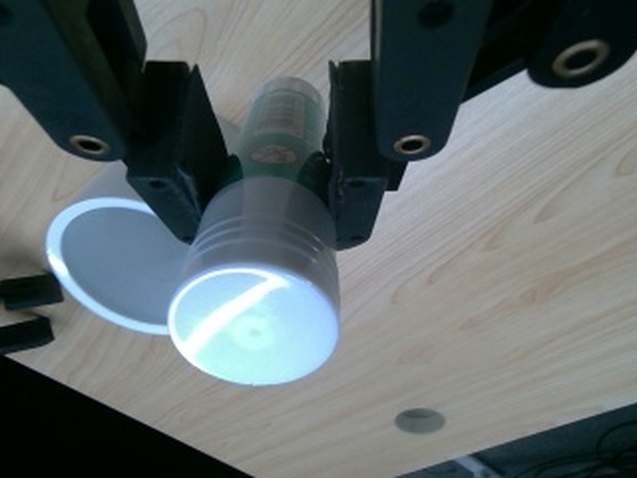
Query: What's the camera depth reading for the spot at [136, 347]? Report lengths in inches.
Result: I'd estimate 15.8 in.
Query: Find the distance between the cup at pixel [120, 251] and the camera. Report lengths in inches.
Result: About 9.4 in from the camera.
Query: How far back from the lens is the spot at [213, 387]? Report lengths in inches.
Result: Around 16.9 in.
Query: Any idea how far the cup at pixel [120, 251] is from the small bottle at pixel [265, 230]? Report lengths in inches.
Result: I'd say 7.7 in.
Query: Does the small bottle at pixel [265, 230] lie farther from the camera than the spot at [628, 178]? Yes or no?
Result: No.
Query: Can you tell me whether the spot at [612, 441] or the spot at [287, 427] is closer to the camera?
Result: It looks like the spot at [287, 427] is nearer.
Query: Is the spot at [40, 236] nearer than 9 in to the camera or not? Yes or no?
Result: No.
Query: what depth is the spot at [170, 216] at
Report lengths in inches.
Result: It's roughly 3.4 in from the lens.
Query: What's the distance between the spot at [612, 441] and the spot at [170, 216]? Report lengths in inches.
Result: I get 79.6 in.
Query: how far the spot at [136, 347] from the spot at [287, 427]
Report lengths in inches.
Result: Roughly 7.1 in.
